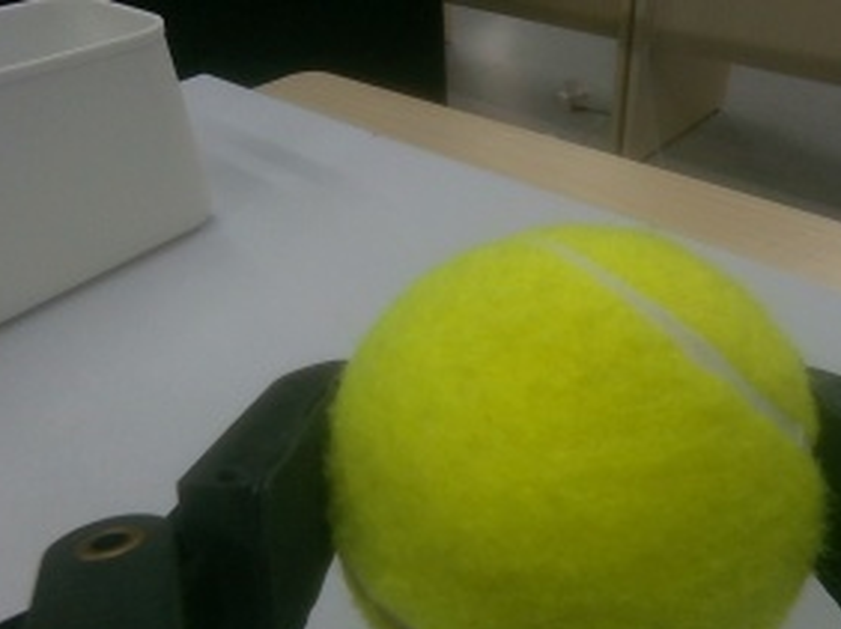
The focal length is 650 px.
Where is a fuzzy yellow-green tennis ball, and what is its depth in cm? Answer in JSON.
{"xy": [577, 478], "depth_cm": 6.7}
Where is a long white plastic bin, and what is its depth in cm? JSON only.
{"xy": [40, 180], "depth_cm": 26.3}
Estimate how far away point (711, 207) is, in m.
0.376
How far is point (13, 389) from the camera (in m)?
0.250
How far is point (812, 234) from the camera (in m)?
0.353
